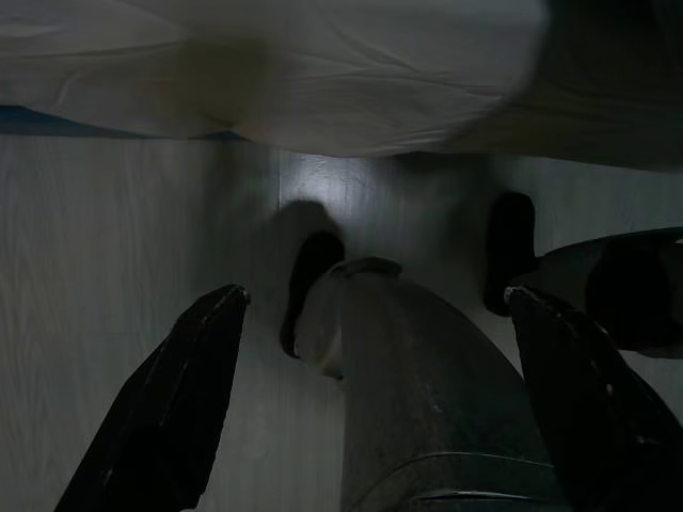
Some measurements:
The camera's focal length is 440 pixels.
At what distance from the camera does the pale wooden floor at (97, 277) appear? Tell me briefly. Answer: The depth of the pale wooden floor at (97, 277) is 0.587 m.
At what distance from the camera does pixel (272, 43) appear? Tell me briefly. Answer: The depth of pixel (272, 43) is 0.181 m.
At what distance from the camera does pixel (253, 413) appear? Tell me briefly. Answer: The depth of pixel (253, 413) is 0.647 m.
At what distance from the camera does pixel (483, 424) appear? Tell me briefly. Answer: The depth of pixel (483, 424) is 0.135 m.
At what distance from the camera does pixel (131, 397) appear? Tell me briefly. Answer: The depth of pixel (131, 397) is 0.070 m.
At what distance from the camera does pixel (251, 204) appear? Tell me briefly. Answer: The depth of pixel (251, 204) is 0.596 m.
